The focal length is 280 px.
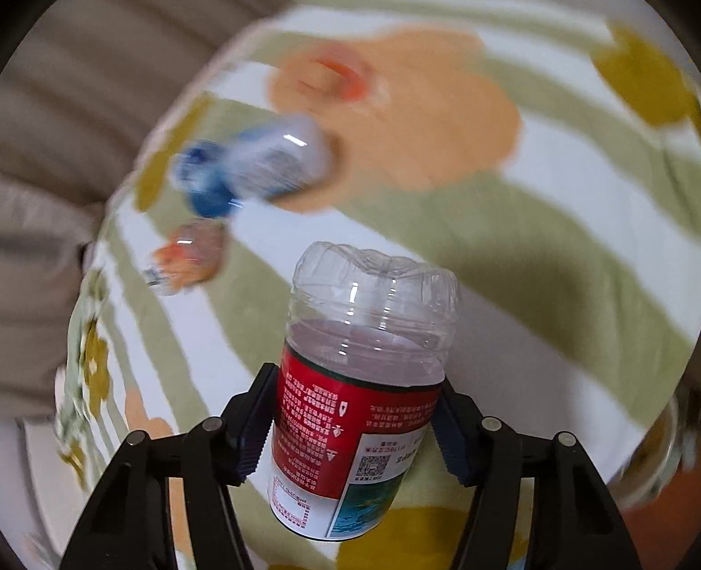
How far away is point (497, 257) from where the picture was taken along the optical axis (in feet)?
0.447

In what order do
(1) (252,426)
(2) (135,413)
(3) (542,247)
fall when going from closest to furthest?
(1) (252,426) < (3) (542,247) < (2) (135,413)

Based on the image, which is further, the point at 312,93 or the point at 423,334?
the point at 312,93

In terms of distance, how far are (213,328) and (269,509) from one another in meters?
0.171

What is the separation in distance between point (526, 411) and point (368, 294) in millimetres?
110

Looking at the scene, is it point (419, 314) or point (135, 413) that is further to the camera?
point (135, 413)

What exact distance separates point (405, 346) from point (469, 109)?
183 millimetres

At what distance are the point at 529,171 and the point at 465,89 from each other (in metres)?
0.091

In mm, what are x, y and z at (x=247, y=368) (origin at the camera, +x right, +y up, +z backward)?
(-82, -66, -203)

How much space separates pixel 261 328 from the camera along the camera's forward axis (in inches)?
8.12

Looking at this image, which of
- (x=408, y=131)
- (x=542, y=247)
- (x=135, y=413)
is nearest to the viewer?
(x=542, y=247)

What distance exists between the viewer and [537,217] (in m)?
0.128

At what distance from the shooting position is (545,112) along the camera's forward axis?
0.131m

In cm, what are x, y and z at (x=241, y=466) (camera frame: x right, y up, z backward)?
(-3.1, -5.1, -6.2)

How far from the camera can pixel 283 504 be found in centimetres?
8.2

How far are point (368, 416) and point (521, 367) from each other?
0.310 ft

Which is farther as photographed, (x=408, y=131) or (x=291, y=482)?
(x=408, y=131)

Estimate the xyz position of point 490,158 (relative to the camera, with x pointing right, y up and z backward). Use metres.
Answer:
(0.089, 0.082, -0.148)

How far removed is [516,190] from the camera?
5.37 inches

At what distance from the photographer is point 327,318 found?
0.083 meters

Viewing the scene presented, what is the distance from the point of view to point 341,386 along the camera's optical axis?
74 millimetres

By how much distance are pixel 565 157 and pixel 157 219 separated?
468 millimetres

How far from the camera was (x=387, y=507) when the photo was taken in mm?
90
